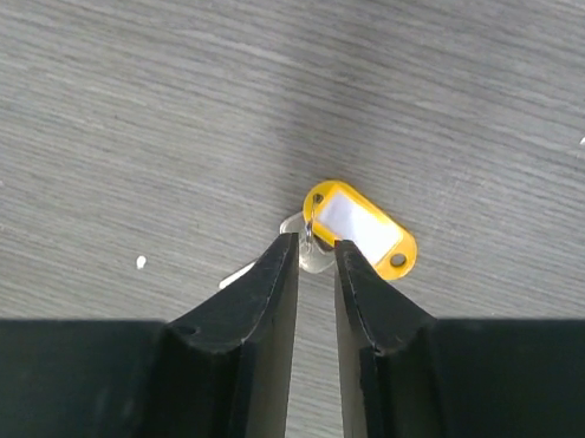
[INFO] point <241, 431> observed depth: 6.5 cm
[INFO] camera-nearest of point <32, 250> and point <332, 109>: Point <332, 109>
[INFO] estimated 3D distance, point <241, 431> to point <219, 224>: 12.0 cm
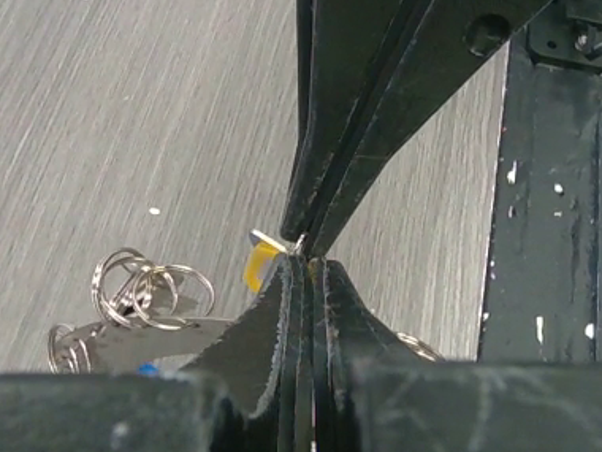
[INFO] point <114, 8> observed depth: 41.6 cm
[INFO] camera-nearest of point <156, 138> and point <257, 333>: Point <257, 333>
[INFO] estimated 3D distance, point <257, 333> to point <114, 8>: 37.7 cm
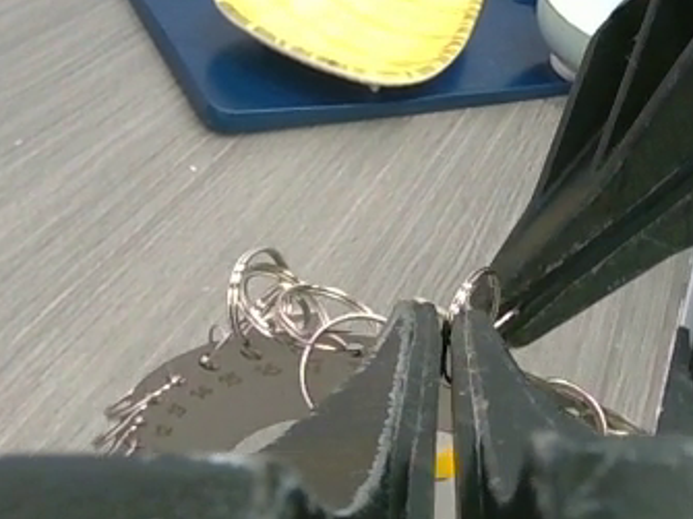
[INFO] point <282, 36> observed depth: 55.9 cm
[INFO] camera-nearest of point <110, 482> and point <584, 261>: Point <110, 482>
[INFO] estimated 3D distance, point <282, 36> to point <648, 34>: 42.6 cm
